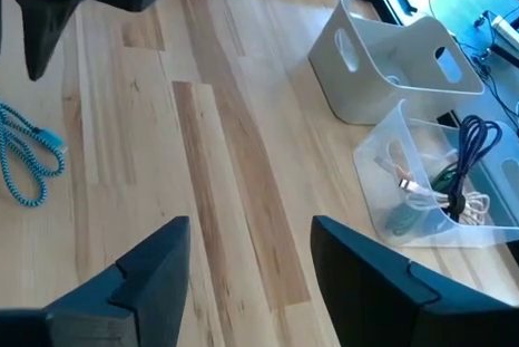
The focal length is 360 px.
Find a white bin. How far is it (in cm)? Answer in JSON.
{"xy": [391, 60], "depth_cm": 53.1}
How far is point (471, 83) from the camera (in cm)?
46.7
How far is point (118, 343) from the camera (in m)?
0.052
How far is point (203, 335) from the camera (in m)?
0.262
